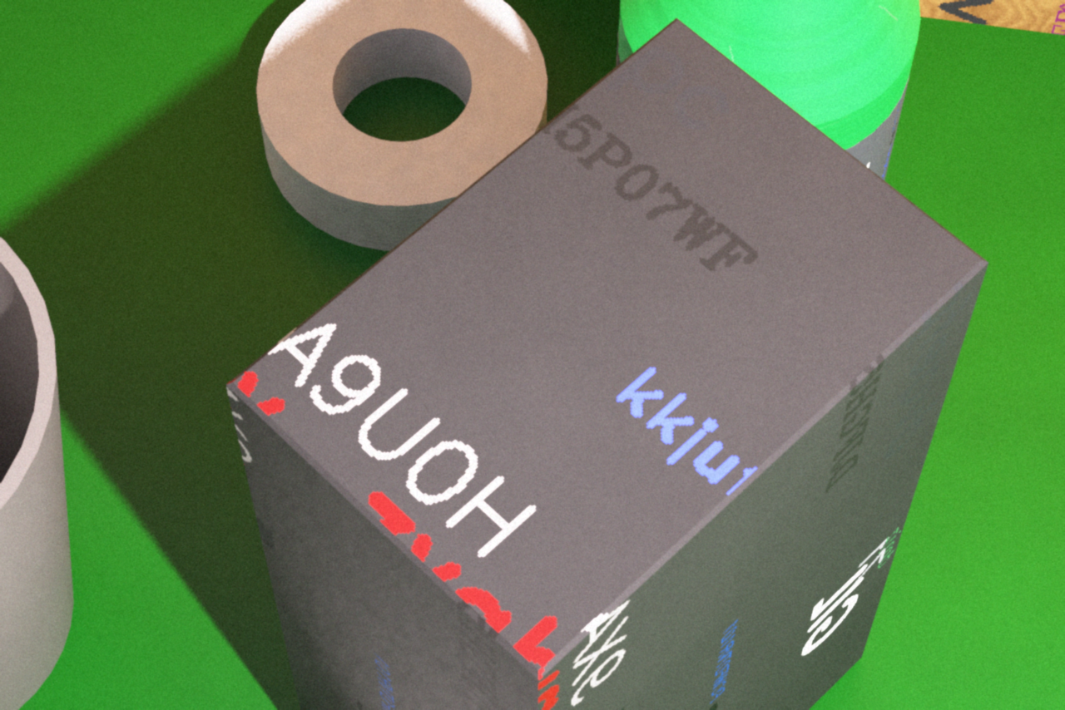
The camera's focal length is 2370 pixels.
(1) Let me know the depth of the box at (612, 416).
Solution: The depth is 34.3 cm.
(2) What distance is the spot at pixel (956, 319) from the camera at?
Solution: Around 36.5 cm.
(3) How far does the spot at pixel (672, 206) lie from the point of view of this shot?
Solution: It's roughly 36.1 cm from the lens.
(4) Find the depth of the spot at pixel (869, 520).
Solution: It's 41.3 cm away.
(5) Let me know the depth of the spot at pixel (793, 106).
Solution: 45.0 cm from the camera.
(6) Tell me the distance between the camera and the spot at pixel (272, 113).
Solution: The camera is 53.8 cm from the spot at pixel (272, 113).
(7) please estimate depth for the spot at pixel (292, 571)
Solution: Maybe 39.1 cm.
